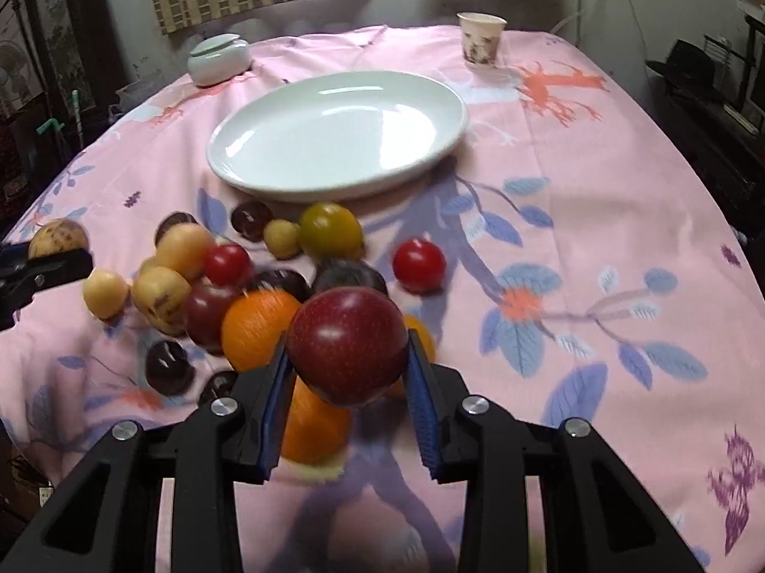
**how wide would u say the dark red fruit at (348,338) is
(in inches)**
1.4 in

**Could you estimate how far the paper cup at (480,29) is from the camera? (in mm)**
407 mm

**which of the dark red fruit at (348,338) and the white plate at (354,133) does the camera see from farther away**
the white plate

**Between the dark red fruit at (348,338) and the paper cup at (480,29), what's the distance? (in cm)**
50.5 cm

